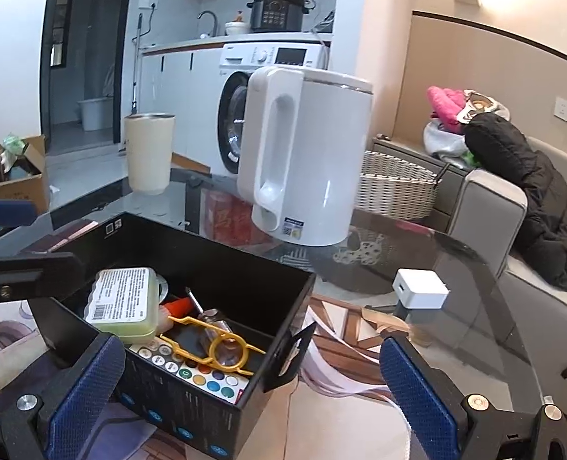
Question: Which sits in front relative to the camera, the spot at (377,169) or the spot at (301,127)?
Answer: spot at (301,127)

Question: What's the camera's distance to the spot at (76,143), in millimetres? A rough figure will do. Leave out the unit.
Answer: 2268

Question: The spot at (34,264) — depth, in millimetres? A rough figure will do. Leave out the unit.
Answer: 94

Question: How far off is the spot at (474,171) from whoever took this picture, in millimetres? A rough figure will do. Leave out the unit.
Answer: 796

Question: How far into the scene is the spot at (317,137), counting from the camera, in millimetres? A rough figure will do. Leave out the unit.
Answer: 353

Question: Estimate the camera's range to the spot at (369,169). (in millimetres) A rough figure will do. Leave out the unit.
Answer: 1153

Question: Give an estimate of the distance between the spot at (369,169) and the spot at (34,264). (in millimetres) A rough figure will do. Leave out the unit.
Answer: 1168

